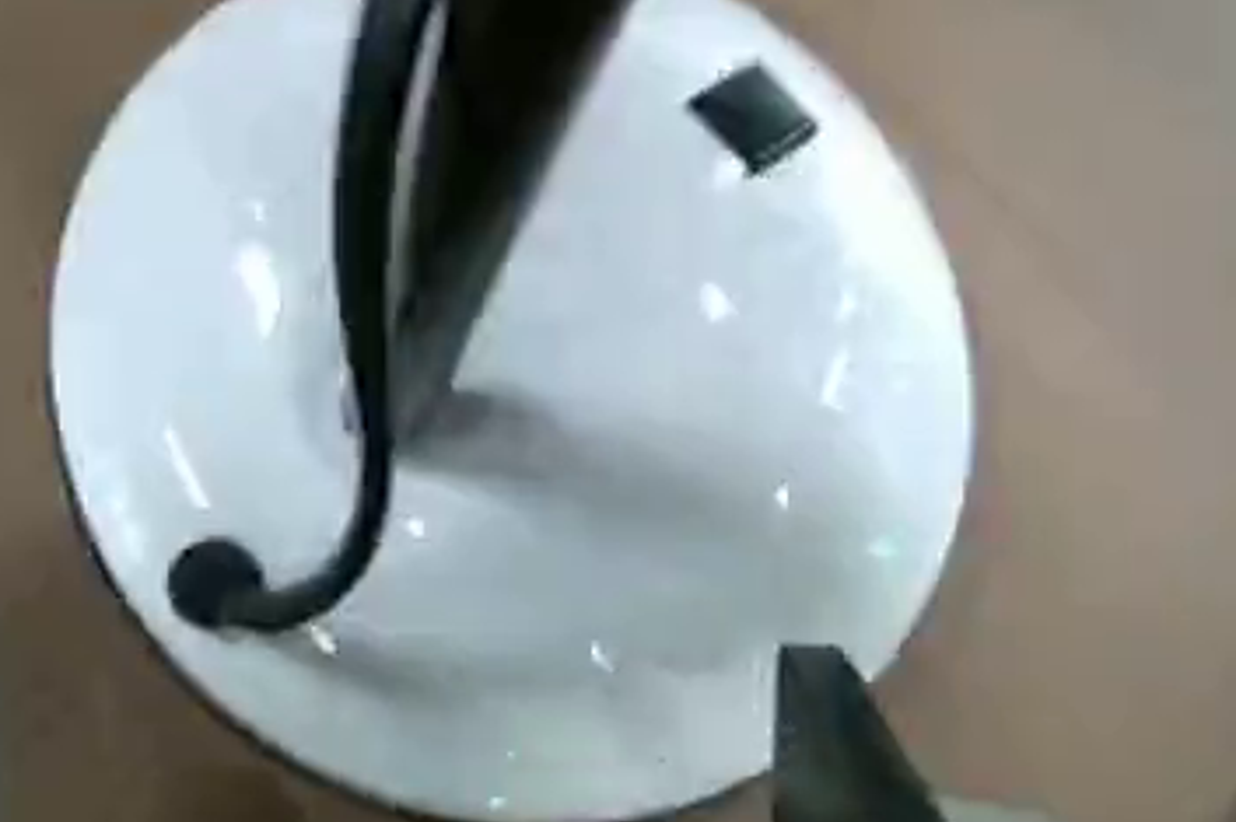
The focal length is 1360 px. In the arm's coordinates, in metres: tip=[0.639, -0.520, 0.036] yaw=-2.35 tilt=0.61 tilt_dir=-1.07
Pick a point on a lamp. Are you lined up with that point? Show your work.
Lamp: at (386, 771)
Going straight down, the gripper lands at: (360, 693)
Offset right in the image ≈ 0.004 m
Offset up in the image ≈ -0.010 m
Image right, in the arm's axes = (cos(yaw), sin(yaw)) = (cos(-2.35), sin(-2.35)) = (-0.703, -0.711)
Image up, in the arm's axes = (-sin(yaw), cos(yaw)) = (0.711, -0.703)
Move = offset right × image right + offset up × image up = 0.004 × (-0.703, -0.711) + (-0.010) × (0.711, -0.703) = (-0.010, 0.004) m
Target = tip + move = (0.639, -0.520) + (-0.010, 0.004) = (0.629, -0.516) m
Distance to move = √((-0.010)² + 0.004²) = 0.011 m
Lined up (within 0.02 m)? 0.011 < 0.02, so yes
